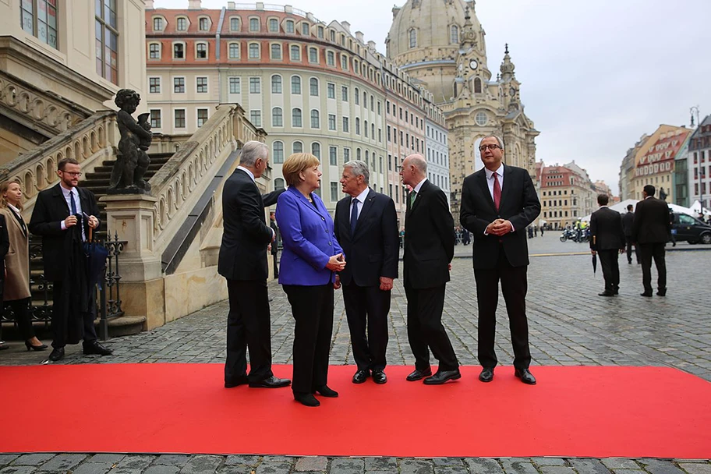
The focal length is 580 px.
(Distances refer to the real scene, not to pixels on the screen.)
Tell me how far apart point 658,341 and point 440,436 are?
166 inches

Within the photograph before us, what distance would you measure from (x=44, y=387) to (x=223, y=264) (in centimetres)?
191

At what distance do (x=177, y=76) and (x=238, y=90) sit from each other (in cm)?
609

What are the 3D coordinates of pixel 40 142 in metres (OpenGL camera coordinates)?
(-6.29, 1.89, -11.52)

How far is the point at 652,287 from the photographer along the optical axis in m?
12.5

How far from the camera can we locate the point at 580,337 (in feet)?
23.3

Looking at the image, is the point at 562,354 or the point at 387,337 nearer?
the point at 387,337

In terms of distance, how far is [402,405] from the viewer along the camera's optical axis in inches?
174

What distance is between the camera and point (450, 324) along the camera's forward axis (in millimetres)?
8367

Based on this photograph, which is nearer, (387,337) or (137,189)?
(387,337)

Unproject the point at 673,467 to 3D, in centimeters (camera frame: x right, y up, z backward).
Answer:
(177, -128, -321)

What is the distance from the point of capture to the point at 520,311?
5141 millimetres

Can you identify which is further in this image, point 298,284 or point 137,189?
point 137,189

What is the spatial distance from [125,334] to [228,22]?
56.8m

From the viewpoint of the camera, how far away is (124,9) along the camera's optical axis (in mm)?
17672

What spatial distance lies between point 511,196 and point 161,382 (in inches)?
141

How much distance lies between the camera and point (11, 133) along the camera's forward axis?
436 inches

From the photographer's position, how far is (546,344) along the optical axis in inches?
264

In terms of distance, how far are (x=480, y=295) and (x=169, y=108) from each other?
187 feet

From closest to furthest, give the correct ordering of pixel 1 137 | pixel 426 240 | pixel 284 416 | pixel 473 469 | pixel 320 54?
pixel 473 469 < pixel 284 416 < pixel 426 240 < pixel 1 137 < pixel 320 54

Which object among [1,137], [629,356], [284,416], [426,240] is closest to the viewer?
[284,416]

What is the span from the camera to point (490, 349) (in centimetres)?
521

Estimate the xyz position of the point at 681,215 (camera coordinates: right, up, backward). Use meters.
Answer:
(18.10, 1.19, -31.98)
